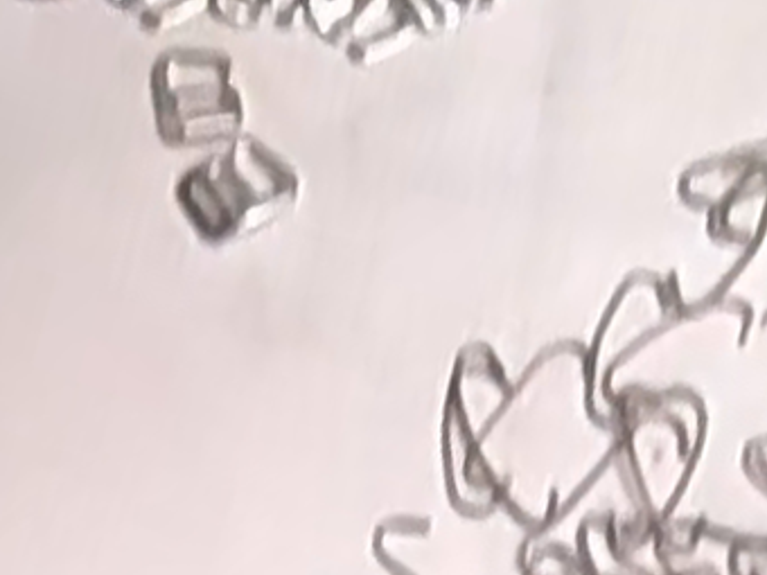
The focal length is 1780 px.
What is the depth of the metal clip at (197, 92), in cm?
39.7
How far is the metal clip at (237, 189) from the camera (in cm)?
38.9
